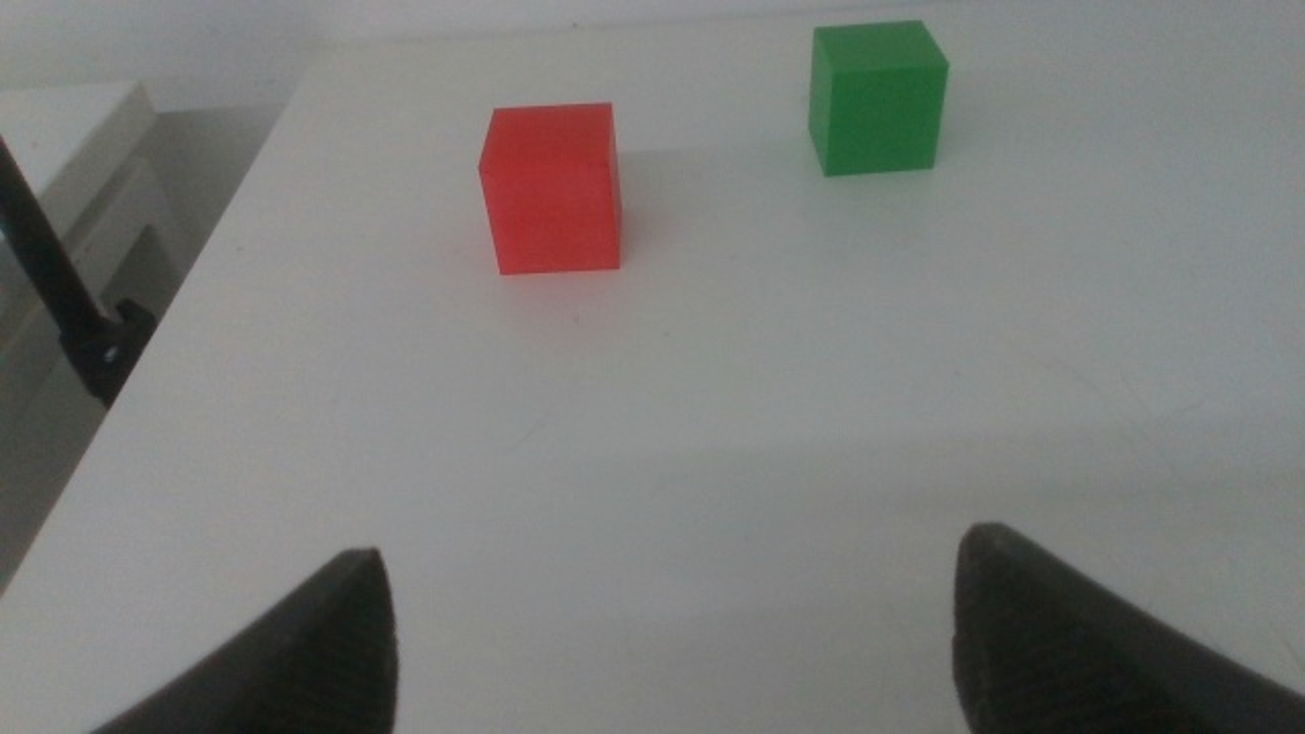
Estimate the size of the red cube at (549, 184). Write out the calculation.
Real size ~ 6.7 cm
Edges: (545, 106), (555, 269)
Size in pixels = sqrt((555 - 545)**2 + (269 - 106)**2) = 163 px
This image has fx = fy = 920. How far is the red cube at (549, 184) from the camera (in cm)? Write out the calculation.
Distance from the camera = focal length * real size / size in pixels = 920 * 6.7 / 163 = 37.8 cm
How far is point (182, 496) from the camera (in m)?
0.30
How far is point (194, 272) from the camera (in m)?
0.40
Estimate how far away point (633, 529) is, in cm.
27.6
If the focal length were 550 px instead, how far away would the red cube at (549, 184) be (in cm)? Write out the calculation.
Distance from the camera = focal length * real size / size in pixels = 550 * 6.7 / 163 = 22.6 cm
